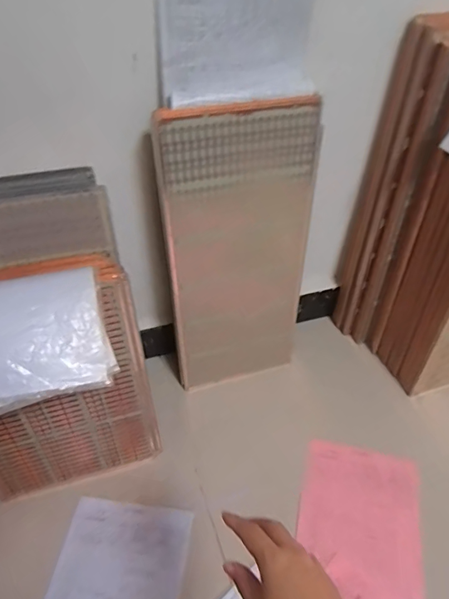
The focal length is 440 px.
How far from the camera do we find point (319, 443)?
2.731 ft

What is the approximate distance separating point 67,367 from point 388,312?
65.4 centimetres

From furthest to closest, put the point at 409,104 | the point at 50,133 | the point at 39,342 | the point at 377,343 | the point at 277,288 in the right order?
the point at 377,343 → the point at 277,288 → the point at 409,104 → the point at 50,133 → the point at 39,342

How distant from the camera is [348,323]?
39.40 inches

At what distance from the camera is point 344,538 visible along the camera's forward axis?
0.690m

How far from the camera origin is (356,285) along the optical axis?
3.096 ft

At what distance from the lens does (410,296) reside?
33.13 inches

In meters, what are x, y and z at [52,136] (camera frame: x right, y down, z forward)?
(-0.240, -0.224, 0.638)

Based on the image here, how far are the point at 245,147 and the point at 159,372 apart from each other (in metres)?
0.489

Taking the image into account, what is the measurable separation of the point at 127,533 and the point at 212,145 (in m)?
0.616

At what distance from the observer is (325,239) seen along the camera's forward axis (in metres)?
0.942

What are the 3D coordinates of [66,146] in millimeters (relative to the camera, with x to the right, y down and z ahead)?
(-225, -215, 650)

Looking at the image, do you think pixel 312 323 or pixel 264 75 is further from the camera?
pixel 312 323

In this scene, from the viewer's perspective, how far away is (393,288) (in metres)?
0.875

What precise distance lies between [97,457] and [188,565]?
0.771ft

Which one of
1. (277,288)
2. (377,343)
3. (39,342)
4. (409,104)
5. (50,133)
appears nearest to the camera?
(39,342)

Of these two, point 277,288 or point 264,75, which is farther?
point 277,288

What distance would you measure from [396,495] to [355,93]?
70.7cm

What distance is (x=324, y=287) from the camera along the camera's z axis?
972mm

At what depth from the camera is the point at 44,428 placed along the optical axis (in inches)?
26.34

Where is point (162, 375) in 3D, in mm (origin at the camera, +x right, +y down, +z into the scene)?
(-131, 163, 911)

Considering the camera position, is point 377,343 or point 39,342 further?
point 377,343

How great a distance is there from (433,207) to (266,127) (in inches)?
12.79
